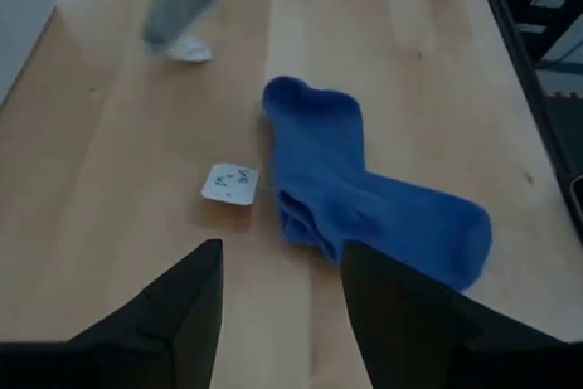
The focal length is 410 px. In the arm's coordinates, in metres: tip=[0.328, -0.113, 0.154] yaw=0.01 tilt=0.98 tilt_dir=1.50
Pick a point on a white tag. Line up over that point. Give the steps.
White tag: at (232, 181)
Spot straight below the gripper: (233, 377)
Gap right in the picture ≈ -0.006 m
Gap up in the picture ≈ 0.126 m
Picture right, in the arm's axes = (cos(yaw), sin(yaw)) = (cos(0.01), sin(0.01)) = (1.000, 0.010)
Picture up, in the arm's axes = (-sin(yaw), cos(yaw)) = (-0.010, 1.000)
Move = gap right * picture right + gap up * picture up = -0.006 * (1.000, 0.010) + 0.126 * (-0.010, 1.000) = (-0.007, 0.126) m
Goal = tip + move = (0.328, -0.113) + (-0.007, 0.126) = (0.321, 0.013) m
Distance to move = sqrt((-0.007)^2 + 0.126^2) = 0.126 m
Lined up already (within 0.02 m)? 0.126 >= 0.02, so no
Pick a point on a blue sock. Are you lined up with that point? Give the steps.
Blue sock: at (343, 204)
Spot straight below the gripper: (233, 377)
Gap right in the picture ≈ 0.072 m
Gap up in the picture ≈ 0.109 m
Picture right, in the arm's axes = (cos(yaw), sin(yaw)) = (cos(0.01), sin(0.01)) = (1.000, 0.010)
Picture up, in the arm's axes = (-sin(yaw), cos(yaw)) = (-0.010, 1.000)
Move = gap right * picture right + gap up * picture up = 0.072 * (1.000, 0.010) + 0.109 * (-0.010, 1.000) = (0.071, 0.110) m
Goal = tip + move = (0.328, -0.113) + (0.071, 0.110) = (0.399, -0.003) m
Distance to move = sqrt(0.071^2 + 0.110^2) = 0.131 m
Lined up (within 0.02 m)? 0.131 >= 0.02, so no
